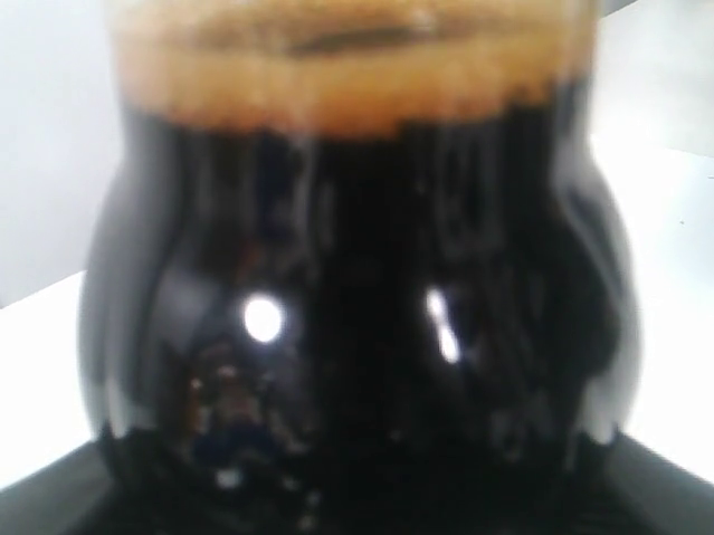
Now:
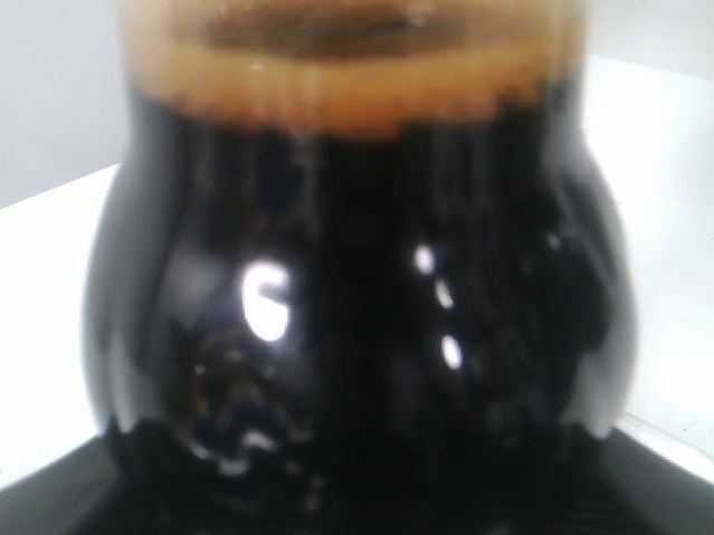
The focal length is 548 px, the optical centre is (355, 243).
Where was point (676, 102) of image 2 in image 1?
[621, 171]
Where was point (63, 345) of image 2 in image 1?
[76, 431]
